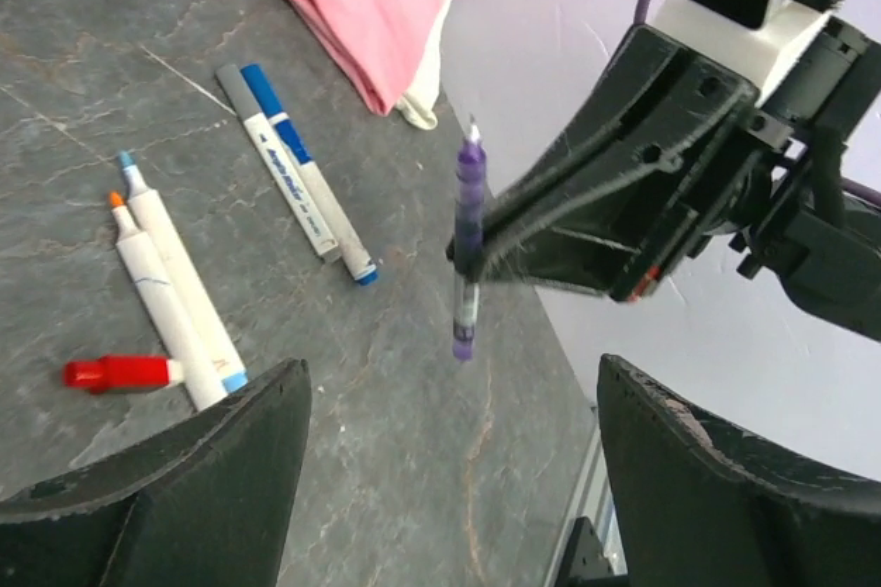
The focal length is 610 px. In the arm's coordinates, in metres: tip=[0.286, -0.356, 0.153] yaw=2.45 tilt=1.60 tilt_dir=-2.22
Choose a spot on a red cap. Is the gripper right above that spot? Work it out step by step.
Red cap: at (113, 372)
Where the gripper would land: (116, 509)
Gap right in the picture ≈ -0.026 m
Gap up in the picture ≈ 0.037 m
Picture right, in the arm's axes = (cos(yaw), sin(yaw)) = (cos(2.45), sin(2.45)) = (-0.770, 0.638)
Picture up, in the arm's axes = (-sin(yaw), cos(yaw)) = (-0.638, -0.770)
Move = gap right × picture right + gap up × picture up = -0.026 × (-0.770, 0.638) + 0.037 × (-0.638, -0.770) = (-0.004, -0.045) m
Target = tip + move = (0.286, -0.356) + (-0.004, -0.045) = (0.282, -0.401) m
Distance to move = √((-0.004)² + (-0.045)²) = 0.045 m
Lined up (within 0.02 m)? 0.045 ≥ 0.02, so no
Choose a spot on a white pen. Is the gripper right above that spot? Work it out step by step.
White pen: at (137, 251)
Where the gripper would land: (116, 509)
Gap right in the picture ≈ -0.036 m (as if seen from straight overhead; perspective puts the point's pixel right of the landing spot)
Gap up in the picture ≈ 0.091 m
Picture right, in the arm's axes = (cos(yaw), sin(yaw)) = (cos(2.45), sin(2.45)) = (-0.770, 0.638)
Picture up, in the arm's axes = (-sin(yaw), cos(yaw)) = (-0.638, -0.770)
Move = gap right × picture right + gap up × picture up = -0.036 × (-0.770, 0.638) + 0.091 × (-0.638, -0.770) = (-0.030, -0.093) m
Target = tip + move = (0.286, -0.356) + (-0.030, -0.093) = (0.256, -0.449) m
Distance to move = √((-0.030)² + (-0.093)²) = 0.098 m
Lined up (within 0.02 m)? 0.098 ≥ 0.02, so no
